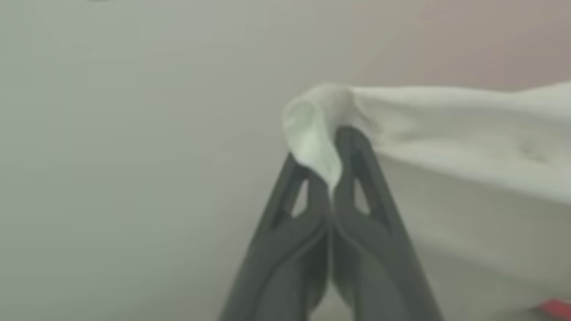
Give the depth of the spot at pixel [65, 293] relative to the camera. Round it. 48 cm
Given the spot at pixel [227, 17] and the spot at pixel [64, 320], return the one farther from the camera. the spot at pixel [64, 320]
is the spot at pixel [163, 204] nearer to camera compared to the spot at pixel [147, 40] nope
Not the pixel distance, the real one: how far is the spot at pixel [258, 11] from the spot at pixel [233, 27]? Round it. 2 cm
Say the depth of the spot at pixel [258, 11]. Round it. 38 cm
